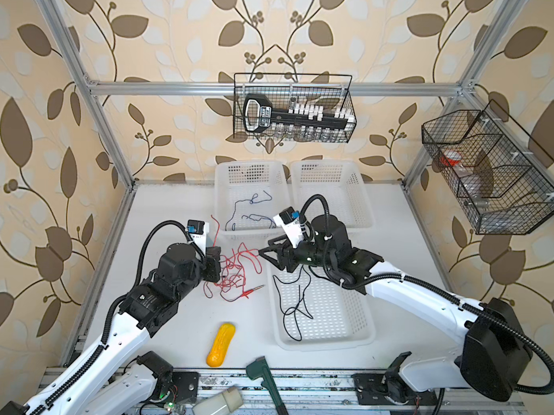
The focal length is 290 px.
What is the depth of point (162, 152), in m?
1.142
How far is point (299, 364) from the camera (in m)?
0.799
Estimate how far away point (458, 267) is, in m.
0.977
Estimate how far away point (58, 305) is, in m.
0.838
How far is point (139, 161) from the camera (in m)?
1.190
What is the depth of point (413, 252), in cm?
101.7
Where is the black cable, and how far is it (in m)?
(301, 296), 0.906 m
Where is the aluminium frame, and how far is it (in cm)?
(195, 386), 75.2 cm
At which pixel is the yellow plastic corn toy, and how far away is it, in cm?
(224, 337), 80.3 cm
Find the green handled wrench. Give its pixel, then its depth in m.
(259, 368), 0.775 m
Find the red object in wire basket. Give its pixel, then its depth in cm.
(453, 157), 81.7 cm
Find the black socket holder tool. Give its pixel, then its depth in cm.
(258, 113), 85.1 cm
